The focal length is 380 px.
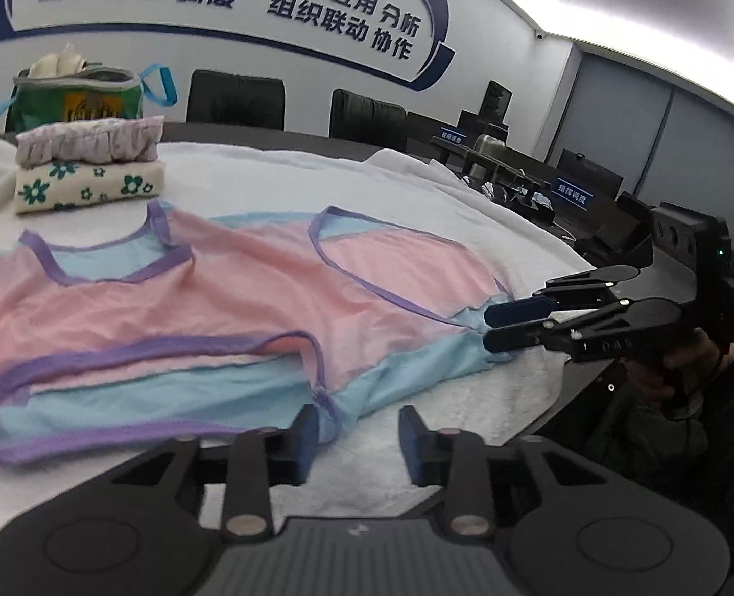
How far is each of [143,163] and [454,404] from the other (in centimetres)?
40.9

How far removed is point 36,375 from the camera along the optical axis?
0.14m

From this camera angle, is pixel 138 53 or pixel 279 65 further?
pixel 279 65

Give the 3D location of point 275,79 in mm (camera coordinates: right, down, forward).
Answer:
(-452, -1112, 1645)

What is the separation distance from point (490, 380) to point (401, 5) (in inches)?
137.56

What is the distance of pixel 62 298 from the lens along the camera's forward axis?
0.19 meters

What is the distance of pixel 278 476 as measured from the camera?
0.316ft

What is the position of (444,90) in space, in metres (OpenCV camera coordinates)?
(0.785, -2.111, 3.366)

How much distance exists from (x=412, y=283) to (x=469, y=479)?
299mm

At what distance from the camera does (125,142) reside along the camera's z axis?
332 mm

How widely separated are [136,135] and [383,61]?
3168 millimetres

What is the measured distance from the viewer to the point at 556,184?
230.6cm

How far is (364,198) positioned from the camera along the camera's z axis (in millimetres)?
613

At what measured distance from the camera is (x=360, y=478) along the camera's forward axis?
0.557ft

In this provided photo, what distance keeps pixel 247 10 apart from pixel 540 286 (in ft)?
9.00

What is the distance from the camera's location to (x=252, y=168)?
60.1 cm

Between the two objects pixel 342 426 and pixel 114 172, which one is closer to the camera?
pixel 342 426

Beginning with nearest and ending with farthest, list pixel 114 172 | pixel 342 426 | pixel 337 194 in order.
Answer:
pixel 342 426 < pixel 114 172 < pixel 337 194

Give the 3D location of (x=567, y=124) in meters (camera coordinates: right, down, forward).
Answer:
(2.454, -2.171, 3.849)

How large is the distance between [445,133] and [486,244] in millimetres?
2826

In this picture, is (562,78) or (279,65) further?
(562,78)

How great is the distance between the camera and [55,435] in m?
0.12

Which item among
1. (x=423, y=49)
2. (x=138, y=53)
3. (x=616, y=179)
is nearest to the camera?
(x=138, y=53)
